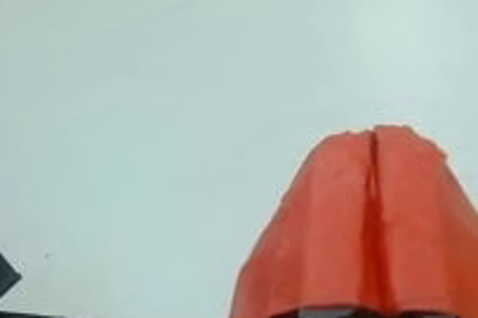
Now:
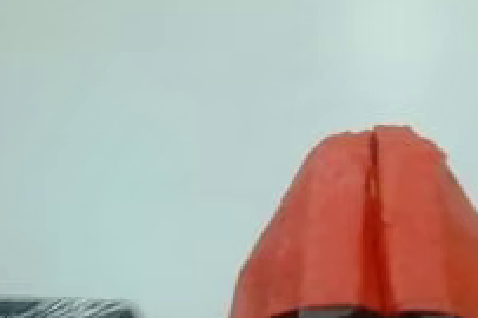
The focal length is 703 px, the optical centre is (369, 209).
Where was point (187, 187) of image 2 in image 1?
[193, 187]
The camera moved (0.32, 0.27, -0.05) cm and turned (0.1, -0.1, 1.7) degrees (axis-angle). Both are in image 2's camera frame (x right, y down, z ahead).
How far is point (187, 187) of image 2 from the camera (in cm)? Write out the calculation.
Match in image 1: (193, 187)
Lens distortion: small
Corrected for the turn = (193, 187) rotated by (-0.1, 0.1, -1.7) degrees = (194, 193)
Shift in x = 194 − 187 = 7 px, too small to triangulate
Depth ≈ 30.7 cm
